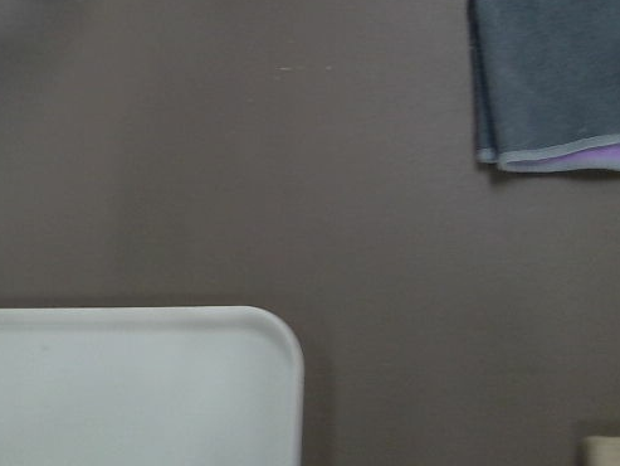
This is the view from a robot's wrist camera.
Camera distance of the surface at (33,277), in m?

Around 0.359 m.

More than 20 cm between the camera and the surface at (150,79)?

Yes.

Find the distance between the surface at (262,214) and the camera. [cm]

Around 34.8 cm.

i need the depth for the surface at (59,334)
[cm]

Around 34.5 cm.

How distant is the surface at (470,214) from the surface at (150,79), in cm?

Around 22.6 cm.

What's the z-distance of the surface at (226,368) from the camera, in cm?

Around 32.5 cm.

